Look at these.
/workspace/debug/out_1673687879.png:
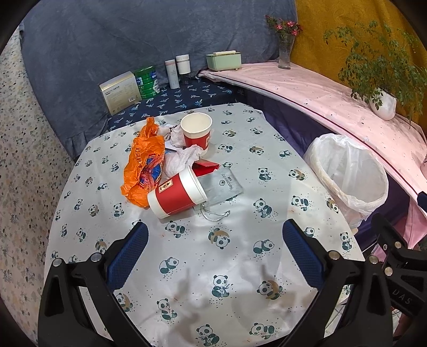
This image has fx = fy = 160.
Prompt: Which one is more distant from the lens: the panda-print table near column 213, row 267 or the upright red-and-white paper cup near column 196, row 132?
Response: upright red-and-white paper cup

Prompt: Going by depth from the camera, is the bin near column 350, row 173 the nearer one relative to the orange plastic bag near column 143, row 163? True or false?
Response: False

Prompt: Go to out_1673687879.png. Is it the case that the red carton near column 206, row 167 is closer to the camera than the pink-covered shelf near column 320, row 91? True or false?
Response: True

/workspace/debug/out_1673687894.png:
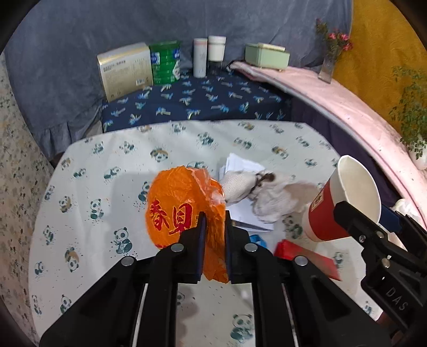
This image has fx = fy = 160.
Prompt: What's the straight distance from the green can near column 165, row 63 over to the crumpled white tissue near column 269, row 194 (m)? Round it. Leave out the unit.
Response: 0.62

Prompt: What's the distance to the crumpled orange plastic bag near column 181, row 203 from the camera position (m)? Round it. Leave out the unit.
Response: 0.12

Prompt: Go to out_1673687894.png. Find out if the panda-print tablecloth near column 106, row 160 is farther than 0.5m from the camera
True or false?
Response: False

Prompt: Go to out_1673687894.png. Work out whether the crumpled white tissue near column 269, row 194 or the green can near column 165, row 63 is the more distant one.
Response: green can

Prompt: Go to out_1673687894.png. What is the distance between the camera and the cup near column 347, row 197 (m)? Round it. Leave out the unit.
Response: 0.10

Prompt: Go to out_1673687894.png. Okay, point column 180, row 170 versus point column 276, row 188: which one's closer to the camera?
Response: point column 180, row 170

